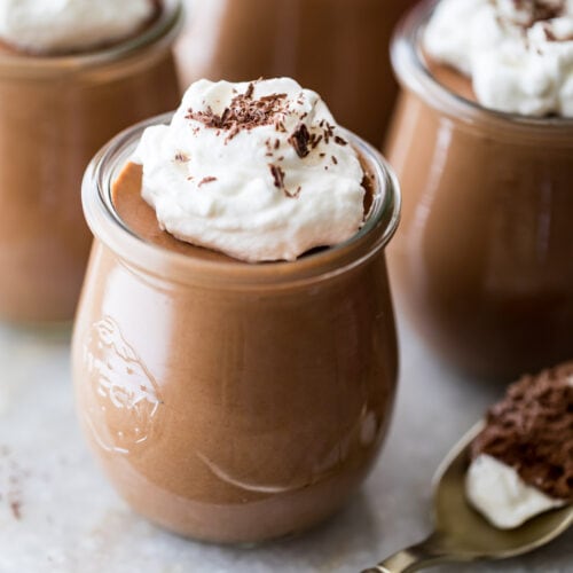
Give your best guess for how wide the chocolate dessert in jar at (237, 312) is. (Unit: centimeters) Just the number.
6.7

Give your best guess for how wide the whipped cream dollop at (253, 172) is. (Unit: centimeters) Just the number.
4.8

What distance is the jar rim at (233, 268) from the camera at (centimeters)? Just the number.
36.9

